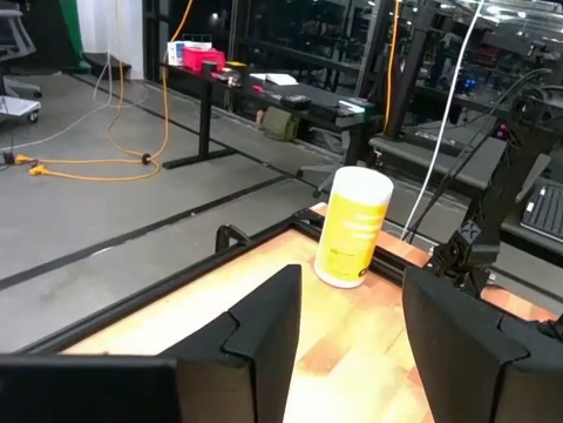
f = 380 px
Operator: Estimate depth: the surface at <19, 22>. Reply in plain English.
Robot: The estimated depth of the surface at <19, 22> from the camera is 3.46 meters.
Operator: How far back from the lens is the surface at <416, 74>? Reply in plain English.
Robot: The distance from the camera to the surface at <416, 74> is 1.10 meters.
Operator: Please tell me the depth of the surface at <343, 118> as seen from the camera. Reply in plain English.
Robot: The depth of the surface at <343, 118> is 2.23 meters.
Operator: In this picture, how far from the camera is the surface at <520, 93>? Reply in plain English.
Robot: The surface at <520, 93> is at a depth of 0.54 meters.
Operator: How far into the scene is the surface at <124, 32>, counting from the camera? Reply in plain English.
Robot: From the viewpoint of this photo, the surface at <124, 32> is 4.90 meters away.
